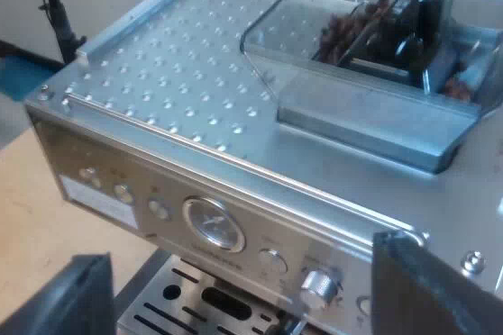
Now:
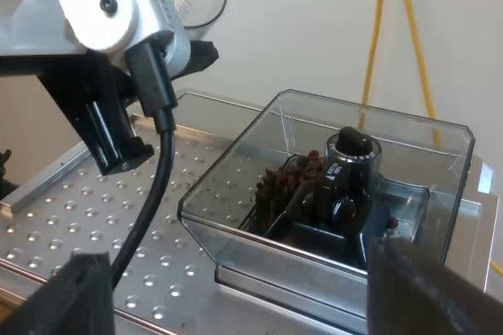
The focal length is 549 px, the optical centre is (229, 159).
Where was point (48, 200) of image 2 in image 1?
[120, 51]
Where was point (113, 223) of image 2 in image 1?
[179, 72]
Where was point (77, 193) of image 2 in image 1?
[146, 45]
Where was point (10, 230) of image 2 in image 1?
[86, 77]
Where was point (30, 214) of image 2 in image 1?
[104, 63]
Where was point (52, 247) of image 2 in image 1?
[125, 91]
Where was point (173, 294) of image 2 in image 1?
[235, 131]
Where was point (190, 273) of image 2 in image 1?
[252, 114]
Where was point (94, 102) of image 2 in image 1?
out of view
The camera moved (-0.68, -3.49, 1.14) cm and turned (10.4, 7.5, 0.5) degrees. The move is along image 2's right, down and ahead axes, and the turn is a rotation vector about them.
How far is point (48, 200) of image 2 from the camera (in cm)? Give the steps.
Same point in image 1: (120, 51)
Lens distortion: small
Without the rotation = (120, 51) rotated by (-10.4, -7.5, -0.5) degrees = (45, 151)
Disparity in y = 151 − 200 = -49 px
Pixels from centre = 151 − 159 = -8 px
Depth = (focal length × move down − pixels from centre × move ahead) ÷ disparity = (549 × (-3.49) − (-8) × 1.14) ÷ (-49) = (-1916.01 − (-9.12)) ÷ (-49) = -1906.89 ÷ (-49) = 38.9 cm
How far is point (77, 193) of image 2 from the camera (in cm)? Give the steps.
Same point in image 1: (146, 45)
Lens distortion: small
Without the rotation = (146, 45) rotated by (-10.4, -7.5, -0.5) degrees = (72, 146)
Disparity in y = 146 − 193 = -47 px
Pixels from centre = 146 − 159 = -13 px
Depth = (focal length × move down − pixels from centre × move ahead) ÷ disparity = (549 × (-3.49) − (-13) × 1.14) ÷ (-47) = (-1916.01 − (-14.82)) ÷ (-47) = -1901.19 ÷ (-47) = 40.5 cm
